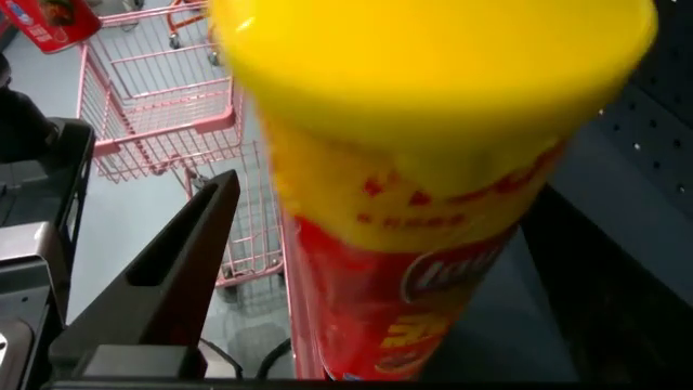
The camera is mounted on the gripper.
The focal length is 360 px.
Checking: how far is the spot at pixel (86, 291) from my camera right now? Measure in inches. 49.1in.
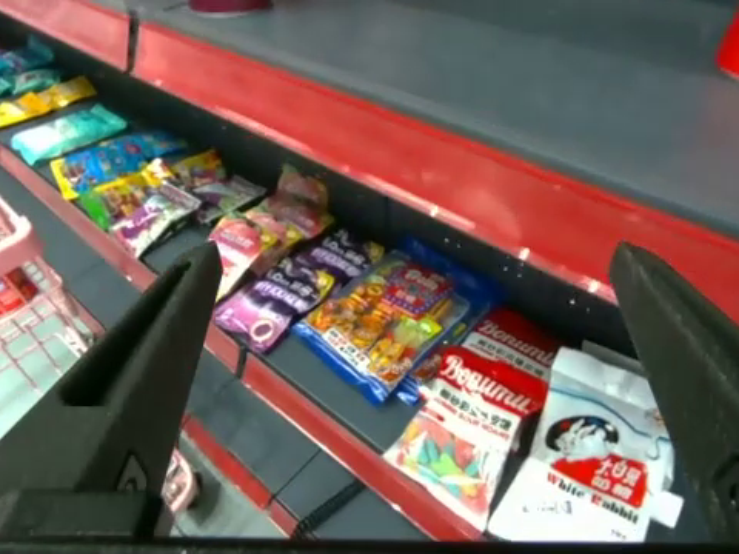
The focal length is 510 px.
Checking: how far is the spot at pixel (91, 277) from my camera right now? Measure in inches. 53.4in.
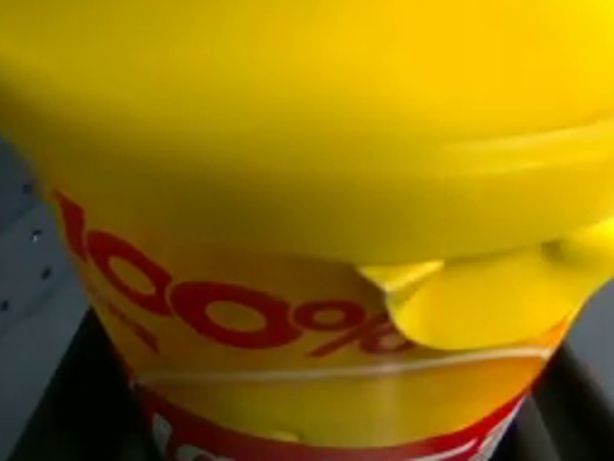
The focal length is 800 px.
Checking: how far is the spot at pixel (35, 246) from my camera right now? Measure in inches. 13.4in.
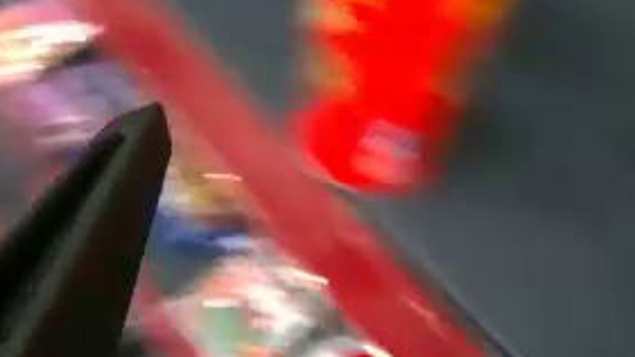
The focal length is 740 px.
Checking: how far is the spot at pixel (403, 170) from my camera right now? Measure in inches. 12.4in.
